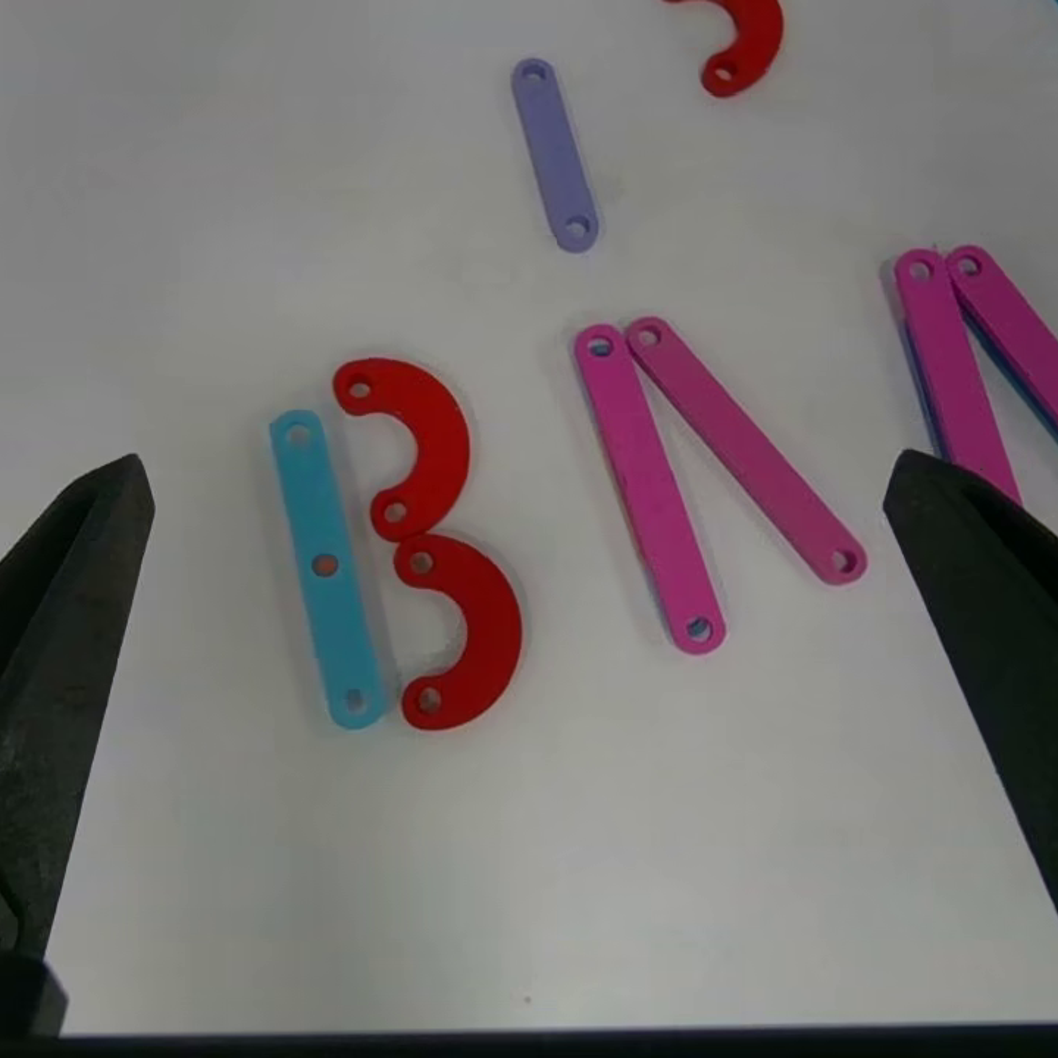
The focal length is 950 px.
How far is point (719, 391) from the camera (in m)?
0.365
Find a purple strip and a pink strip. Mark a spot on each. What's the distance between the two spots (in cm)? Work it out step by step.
Purple strip: pixel (1054, 379), depth ≈ 36.0 cm
Pink strip: pixel (747, 453), depth ≈ 35.9 cm
Gap across the image ≈ 12.2 cm
Depth gap = 36.0 - 35.9 = 0.1 cm
Distance = √(gap across the image² + depth gap²) = √(12.2² + 0.1²) = 12.2 cm
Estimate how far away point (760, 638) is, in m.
0.351
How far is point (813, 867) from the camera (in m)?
0.335
